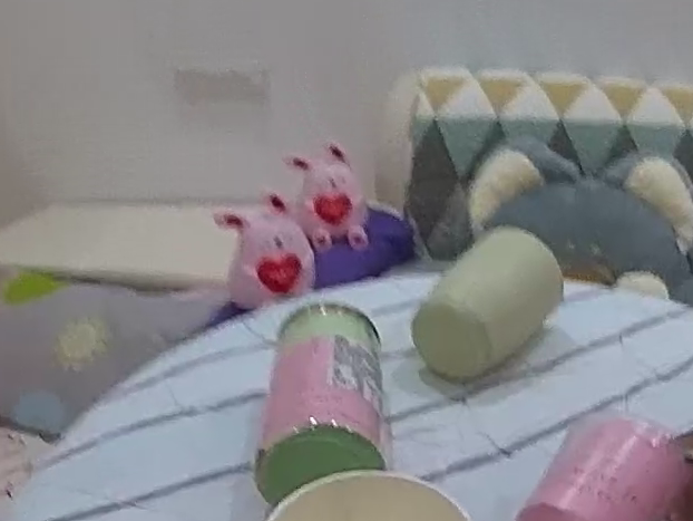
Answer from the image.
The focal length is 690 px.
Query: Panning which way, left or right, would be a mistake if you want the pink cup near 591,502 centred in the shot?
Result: left
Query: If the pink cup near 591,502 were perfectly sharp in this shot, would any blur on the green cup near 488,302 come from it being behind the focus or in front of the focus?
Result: behind the focus
